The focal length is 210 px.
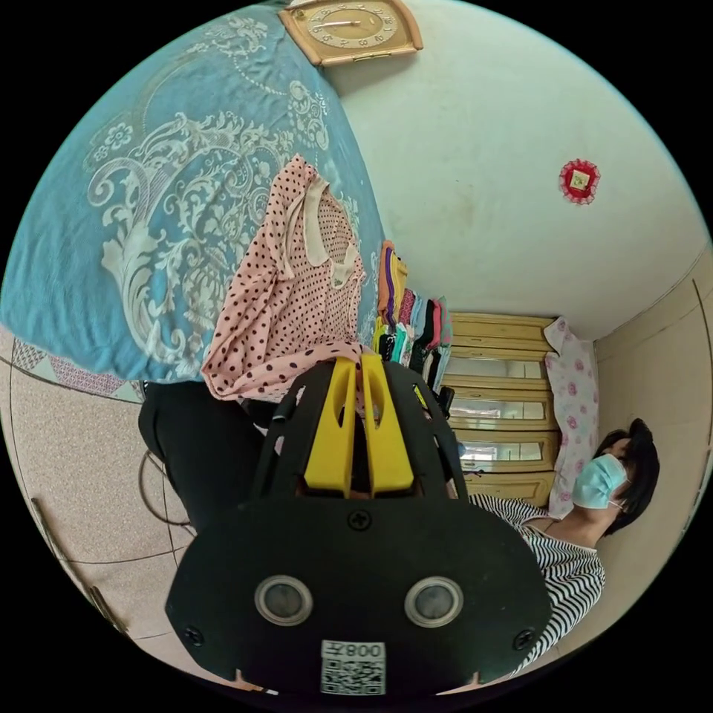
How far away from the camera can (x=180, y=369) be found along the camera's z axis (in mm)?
196

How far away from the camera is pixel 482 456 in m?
1.639

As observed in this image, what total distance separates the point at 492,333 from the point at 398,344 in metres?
1.408

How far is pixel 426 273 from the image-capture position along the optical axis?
1536 millimetres

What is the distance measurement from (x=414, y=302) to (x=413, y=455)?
65.07 inches

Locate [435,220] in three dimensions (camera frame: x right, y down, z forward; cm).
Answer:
(45.9, -84.3, 102.1)

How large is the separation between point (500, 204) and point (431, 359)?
43.61 inches

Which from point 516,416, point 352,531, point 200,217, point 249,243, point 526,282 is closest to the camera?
point 352,531

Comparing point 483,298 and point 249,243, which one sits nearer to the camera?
point 249,243

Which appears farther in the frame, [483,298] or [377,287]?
[483,298]

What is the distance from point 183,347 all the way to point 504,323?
7.788ft

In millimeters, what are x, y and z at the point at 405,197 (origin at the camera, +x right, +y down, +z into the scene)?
(253, -891, 903)

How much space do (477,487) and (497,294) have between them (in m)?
1.779

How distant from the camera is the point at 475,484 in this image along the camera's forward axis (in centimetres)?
155.4

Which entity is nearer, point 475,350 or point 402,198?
point 402,198

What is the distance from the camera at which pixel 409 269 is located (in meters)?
1.514

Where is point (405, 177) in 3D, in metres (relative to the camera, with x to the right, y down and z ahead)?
(0.237, -0.917, 0.780)

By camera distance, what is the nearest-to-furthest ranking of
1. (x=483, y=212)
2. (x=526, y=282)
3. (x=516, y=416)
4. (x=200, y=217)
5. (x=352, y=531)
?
(x=352, y=531) < (x=200, y=217) < (x=483, y=212) < (x=526, y=282) < (x=516, y=416)

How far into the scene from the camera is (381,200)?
3.093 ft

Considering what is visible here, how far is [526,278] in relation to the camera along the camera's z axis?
4.173 feet

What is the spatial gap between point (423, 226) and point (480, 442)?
184.8 cm

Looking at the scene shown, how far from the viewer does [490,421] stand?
169.5 cm

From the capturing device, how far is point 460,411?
1.818 metres
